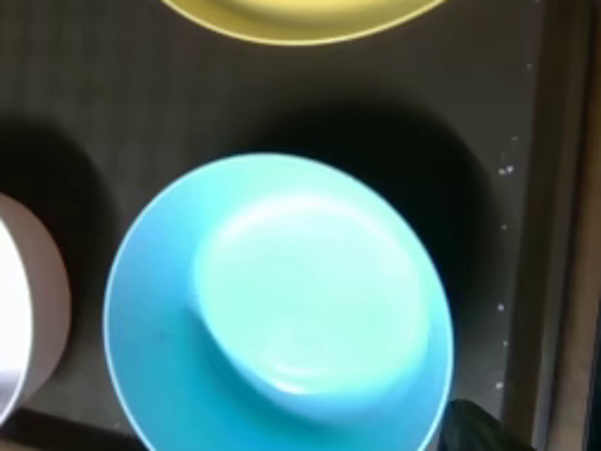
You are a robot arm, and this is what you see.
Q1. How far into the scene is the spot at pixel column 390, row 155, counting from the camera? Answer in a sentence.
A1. Its depth is about 11.4 inches.

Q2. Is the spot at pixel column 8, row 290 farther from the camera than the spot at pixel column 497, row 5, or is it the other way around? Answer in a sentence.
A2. That would be the spot at pixel column 8, row 290.

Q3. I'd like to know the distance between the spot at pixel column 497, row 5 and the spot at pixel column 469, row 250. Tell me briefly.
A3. Looks like 3.4 inches.

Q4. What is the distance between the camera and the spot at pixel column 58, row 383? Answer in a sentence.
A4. It's about 13.1 inches away.

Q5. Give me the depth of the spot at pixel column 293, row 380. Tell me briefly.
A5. Depth: 11.7 inches.

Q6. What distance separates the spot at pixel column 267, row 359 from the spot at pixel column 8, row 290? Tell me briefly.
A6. Roughly 4.9 inches in a straight line.

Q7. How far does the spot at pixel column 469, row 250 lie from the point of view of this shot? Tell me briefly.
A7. Somewhere near 11.1 inches.

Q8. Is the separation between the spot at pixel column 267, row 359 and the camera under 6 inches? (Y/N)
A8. N

